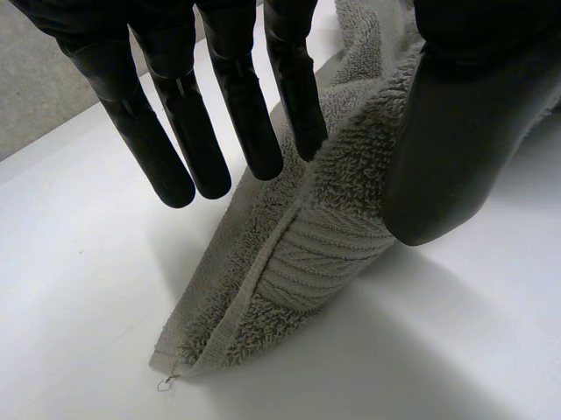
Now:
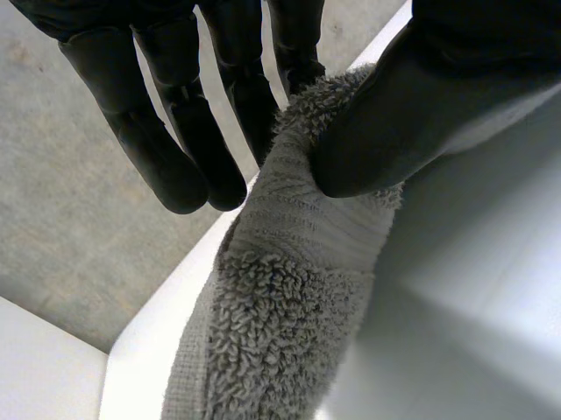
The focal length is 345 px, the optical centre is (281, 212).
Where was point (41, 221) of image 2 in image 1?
out of view
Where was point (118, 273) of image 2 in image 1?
out of view
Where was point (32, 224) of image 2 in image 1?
out of view
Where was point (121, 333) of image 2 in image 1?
out of view
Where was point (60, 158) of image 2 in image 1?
out of view
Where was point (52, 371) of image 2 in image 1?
out of view
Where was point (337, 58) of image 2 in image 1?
out of view
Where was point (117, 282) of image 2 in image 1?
out of view
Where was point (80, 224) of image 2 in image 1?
out of view
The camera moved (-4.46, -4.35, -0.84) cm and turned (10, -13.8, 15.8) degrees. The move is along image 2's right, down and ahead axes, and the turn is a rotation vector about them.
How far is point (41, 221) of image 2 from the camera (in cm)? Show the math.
Same point in image 1: out of view, so can't triangulate
Depth by eye ≈ 56.1 cm
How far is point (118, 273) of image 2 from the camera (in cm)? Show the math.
Same point in image 1: out of view, so can't triangulate
Depth by eye ≈ 62.0 cm
